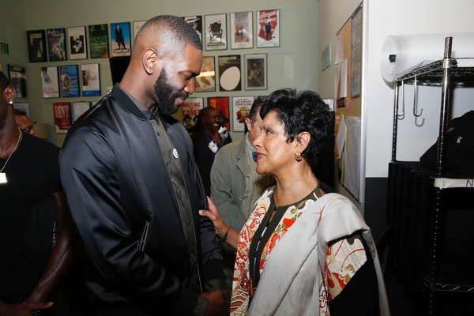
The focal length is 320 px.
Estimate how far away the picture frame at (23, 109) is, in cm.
501.6
